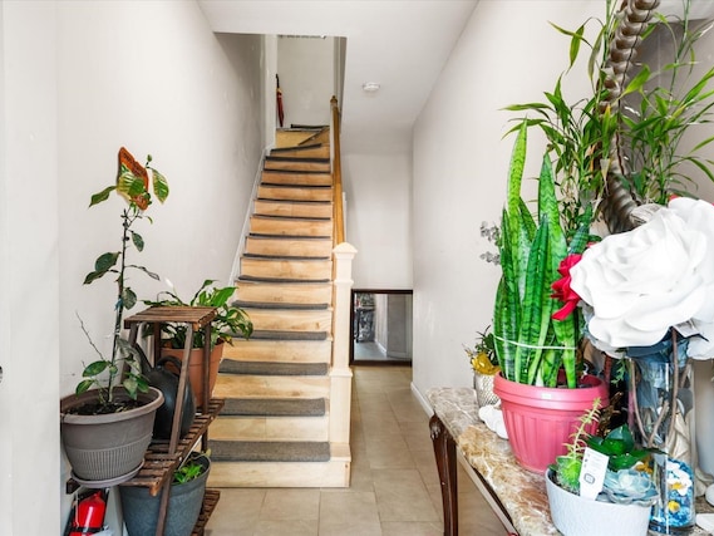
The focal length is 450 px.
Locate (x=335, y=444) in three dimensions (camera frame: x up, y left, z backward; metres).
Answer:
(-1.05, 0.13, -2.67)

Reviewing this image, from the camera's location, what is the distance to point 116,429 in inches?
45.7

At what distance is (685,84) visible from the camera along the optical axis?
1048 millimetres

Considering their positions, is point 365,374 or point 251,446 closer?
point 251,446

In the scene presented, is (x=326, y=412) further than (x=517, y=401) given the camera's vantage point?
Yes

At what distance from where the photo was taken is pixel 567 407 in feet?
2.96

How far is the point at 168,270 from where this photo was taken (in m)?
2.17

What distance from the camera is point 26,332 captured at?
99 cm

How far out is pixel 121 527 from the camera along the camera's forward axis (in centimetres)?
161

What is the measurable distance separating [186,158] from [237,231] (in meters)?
1.49

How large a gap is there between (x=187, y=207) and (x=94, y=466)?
1.57 meters

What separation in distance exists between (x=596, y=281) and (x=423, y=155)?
11.7 feet

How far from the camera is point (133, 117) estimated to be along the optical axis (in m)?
1.78

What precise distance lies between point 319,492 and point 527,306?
1.98 meters

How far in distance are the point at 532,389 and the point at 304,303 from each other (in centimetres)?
284

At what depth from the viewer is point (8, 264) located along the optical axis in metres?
0.94

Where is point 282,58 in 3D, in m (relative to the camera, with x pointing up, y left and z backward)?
(3.24, 1.15, -6.91)

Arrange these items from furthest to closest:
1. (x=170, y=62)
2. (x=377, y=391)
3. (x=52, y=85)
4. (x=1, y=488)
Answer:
(x=377, y=391) → (x=170, y=62) → (x=52, y=85) → (x=1, y=488)

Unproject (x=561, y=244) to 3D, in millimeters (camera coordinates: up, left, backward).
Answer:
(48, -408, -916)

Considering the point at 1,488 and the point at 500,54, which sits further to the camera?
the point at 500,54

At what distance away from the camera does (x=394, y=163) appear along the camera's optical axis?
5.59 meters

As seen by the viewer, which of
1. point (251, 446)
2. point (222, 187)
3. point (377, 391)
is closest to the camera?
point (251, 446)

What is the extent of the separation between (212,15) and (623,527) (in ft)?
10.3
